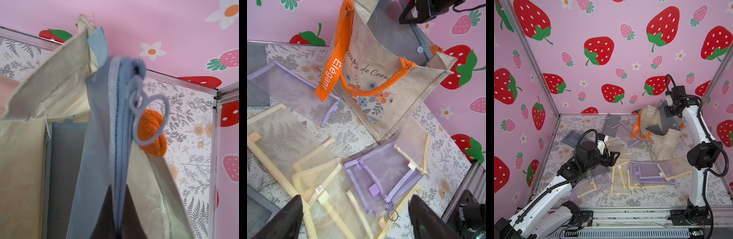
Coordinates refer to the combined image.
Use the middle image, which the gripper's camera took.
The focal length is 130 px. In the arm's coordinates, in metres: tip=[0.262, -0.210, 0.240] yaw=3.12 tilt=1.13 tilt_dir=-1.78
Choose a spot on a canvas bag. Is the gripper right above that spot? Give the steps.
Canvas bag: pixel (378, 62)
Going straight down, the gripper lands at: (314, 217)
Error right in the picture ≈ 0.058 m
Error up in the picture ≈ 0.246 m
Picture right, in the arm's axes = (cos(yaw), sin(yaw)) = (cos(3.12), sin(3.12)) = (-1.000, 0.022)
Picture up, in the arm's axes = (-sin(yaw), cos(yaw)) = (-0.022, -1.000)
Move = error right × picture right + error up × picture up = 0.058 × (-1.000, 0.022) + 0.246 × (-0.022, -1.000) = (-0.063, -0.245) m
Target = tip + move = (0.262, -0.210) + (-0.063, -0.245) = (0.199, -0.455) m
Distance to move = √((-0.063)² + (-0.245)²) = 0.253 m
Lined up (within 0.02 m)? 0.253 ≥ 0.02, so no
